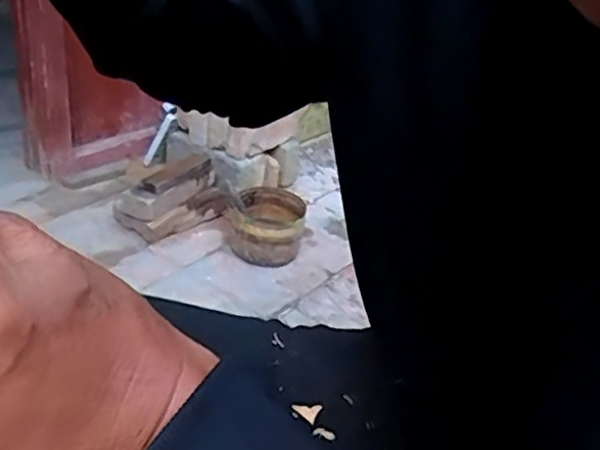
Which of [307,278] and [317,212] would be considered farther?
[317,212]

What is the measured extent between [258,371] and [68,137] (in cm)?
131.8

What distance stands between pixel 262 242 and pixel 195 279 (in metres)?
0.163

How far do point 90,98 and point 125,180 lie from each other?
22.9 cm

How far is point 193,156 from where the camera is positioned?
156.9 cm

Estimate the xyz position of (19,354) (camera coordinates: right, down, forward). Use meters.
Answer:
(-0.070, 0.032, 0.156)

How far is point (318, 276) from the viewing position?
1399mm

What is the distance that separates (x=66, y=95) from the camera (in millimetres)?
1521

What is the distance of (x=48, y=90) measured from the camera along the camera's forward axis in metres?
1.454

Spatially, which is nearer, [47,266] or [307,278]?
[47,266]

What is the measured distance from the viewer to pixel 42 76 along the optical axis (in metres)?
1.452

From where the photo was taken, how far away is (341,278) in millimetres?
1393

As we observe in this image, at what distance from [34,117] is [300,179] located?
0.730m

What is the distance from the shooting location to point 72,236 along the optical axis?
1.369 meters

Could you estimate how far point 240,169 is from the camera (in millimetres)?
1573

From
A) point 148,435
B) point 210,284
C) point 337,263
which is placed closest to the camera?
point 148,435

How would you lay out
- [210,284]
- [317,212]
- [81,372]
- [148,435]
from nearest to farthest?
[81,372]
[148,435]
[210,284]
[317,212]

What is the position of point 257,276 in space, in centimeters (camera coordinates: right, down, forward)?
(-9.0, 10.8, 133.6)

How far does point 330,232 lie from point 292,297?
1.059 ft

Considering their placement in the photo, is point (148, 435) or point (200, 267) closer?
point (148, 435)

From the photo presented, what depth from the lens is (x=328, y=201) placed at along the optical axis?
1674 millimetres

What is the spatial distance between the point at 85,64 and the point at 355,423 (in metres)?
1.399

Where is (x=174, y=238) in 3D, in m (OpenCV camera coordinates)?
(-0.282, 0.031, 1.425)
